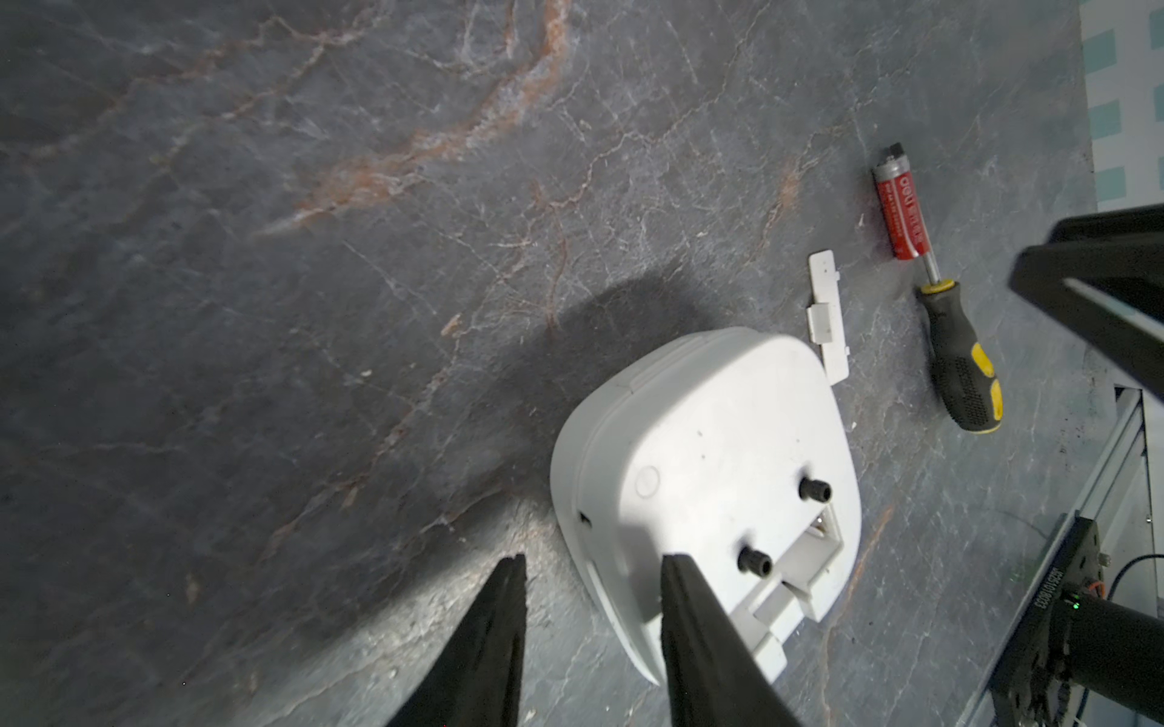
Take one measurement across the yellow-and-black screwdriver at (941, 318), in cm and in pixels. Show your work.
Real size ≈ 15.1 cm
Edges: (880, 165), (987, 432)
Apparent size = sqrt((987 - 880)^2 + (432 - 165)^2) = 288 px
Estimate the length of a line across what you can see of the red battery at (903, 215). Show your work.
Real size ≈ 4.9 cm
Edges: (888, 157), (914, 258)
Apparent size = sqrt((914 - 888)^2 + (258 - 157)^2) = 104 px
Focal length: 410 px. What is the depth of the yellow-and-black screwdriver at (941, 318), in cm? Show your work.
Depth = focal length * real size / apparent size = 410 * 15.1 / 288 = 21.5 cm
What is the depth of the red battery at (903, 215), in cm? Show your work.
Depth = focal length * real size / apparent size = 410 * 4.9 / 104 = 19.3 cm
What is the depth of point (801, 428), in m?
0.132
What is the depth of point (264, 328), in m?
0.094
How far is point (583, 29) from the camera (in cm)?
13.0
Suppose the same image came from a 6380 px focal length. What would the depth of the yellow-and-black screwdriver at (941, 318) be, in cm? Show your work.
Depth = focal length * real size / apparent size = 6380 * 15.1 / 288 = 334.5 cm
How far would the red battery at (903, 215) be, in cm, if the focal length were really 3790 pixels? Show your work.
Depth = focal length * real size / apparent size = 3790 * 4.9 / 104 = 178.6 cm
